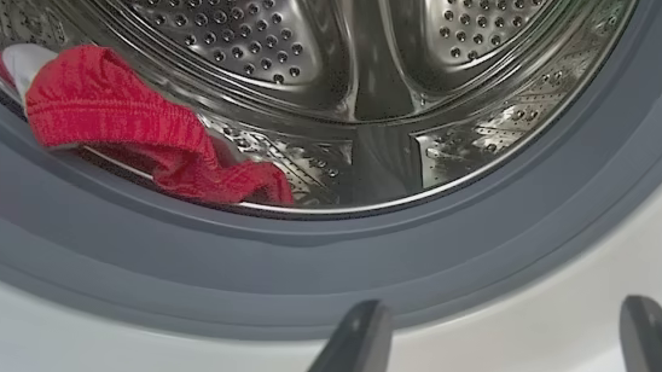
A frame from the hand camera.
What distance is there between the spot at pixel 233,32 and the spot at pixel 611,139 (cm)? 40.9 centimetres
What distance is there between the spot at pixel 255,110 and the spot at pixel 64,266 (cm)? 35.5 centimetres
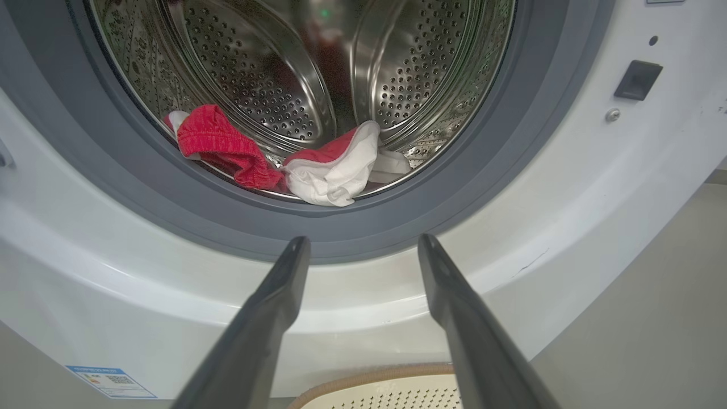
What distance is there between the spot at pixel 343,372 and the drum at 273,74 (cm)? 45.3 centimetres
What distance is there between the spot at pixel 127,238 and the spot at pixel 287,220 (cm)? 12.2 centimetres
